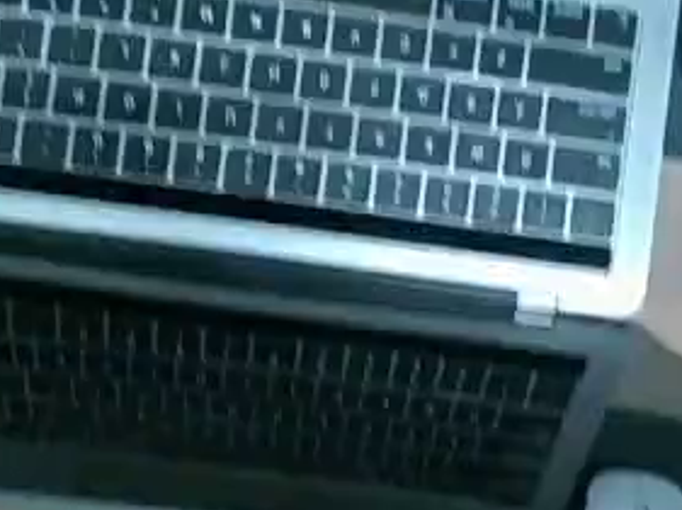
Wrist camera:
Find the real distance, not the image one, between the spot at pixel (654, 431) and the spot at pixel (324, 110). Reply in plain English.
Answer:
That's roughly 17.8 centimetres.
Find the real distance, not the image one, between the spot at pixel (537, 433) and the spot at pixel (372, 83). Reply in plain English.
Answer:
That's roughly 17.7 centimetres.
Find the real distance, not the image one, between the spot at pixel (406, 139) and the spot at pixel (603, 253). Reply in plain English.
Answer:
That's roughly 8.6 centimetres.
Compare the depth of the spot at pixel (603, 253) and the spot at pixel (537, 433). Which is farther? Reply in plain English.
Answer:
The spot at pixel (603, 253).
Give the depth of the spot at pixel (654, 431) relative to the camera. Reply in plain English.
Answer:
Approximately 23.8 centimetres.
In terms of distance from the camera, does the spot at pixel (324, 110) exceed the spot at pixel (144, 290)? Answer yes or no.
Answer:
Yes
